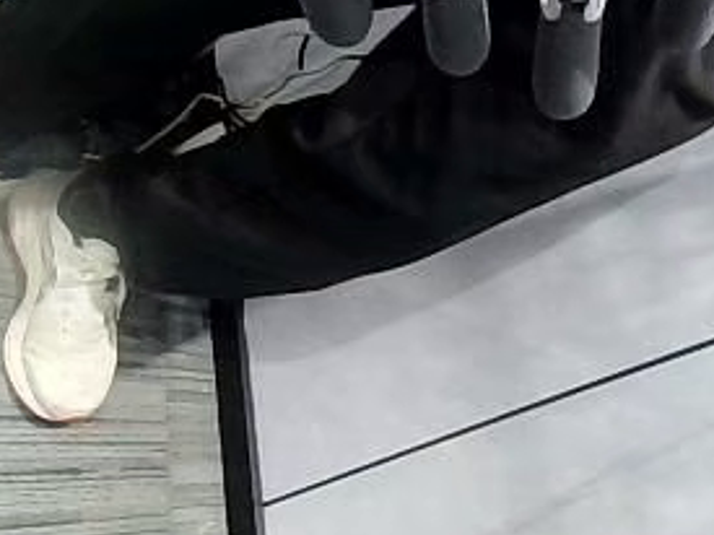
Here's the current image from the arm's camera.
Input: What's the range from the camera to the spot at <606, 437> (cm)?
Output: 70.8
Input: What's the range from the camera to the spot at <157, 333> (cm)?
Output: 98.6
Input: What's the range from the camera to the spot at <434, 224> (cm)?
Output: 66.6
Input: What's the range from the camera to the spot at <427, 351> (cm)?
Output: 82.7
